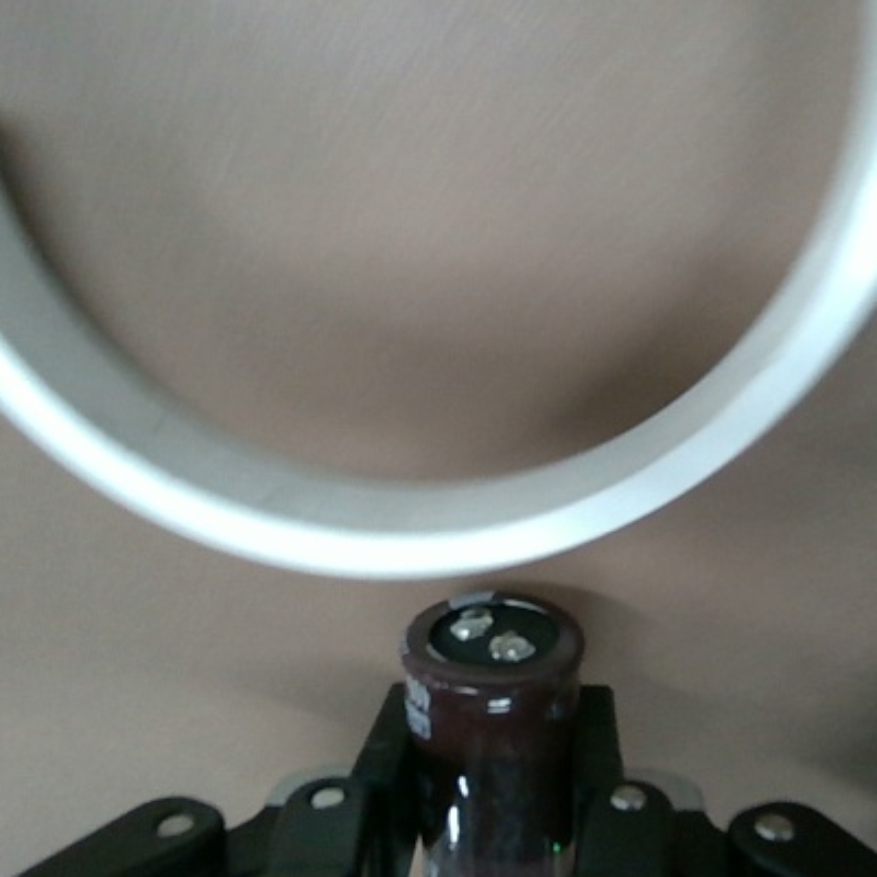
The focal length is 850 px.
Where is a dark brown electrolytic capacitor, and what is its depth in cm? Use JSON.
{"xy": [493, 659], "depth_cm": 13.4}
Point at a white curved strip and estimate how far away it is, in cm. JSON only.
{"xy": [3, 316], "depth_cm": 12.8}
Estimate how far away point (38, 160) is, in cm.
14.3
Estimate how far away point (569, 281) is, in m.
0.143
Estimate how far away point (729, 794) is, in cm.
17.0
